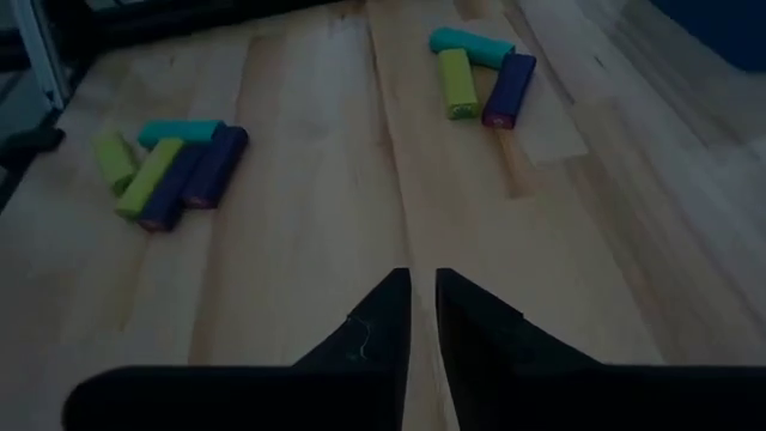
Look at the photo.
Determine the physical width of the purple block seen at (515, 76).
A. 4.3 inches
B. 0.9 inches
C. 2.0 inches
B.
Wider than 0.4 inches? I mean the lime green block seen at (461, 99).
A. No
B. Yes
B.
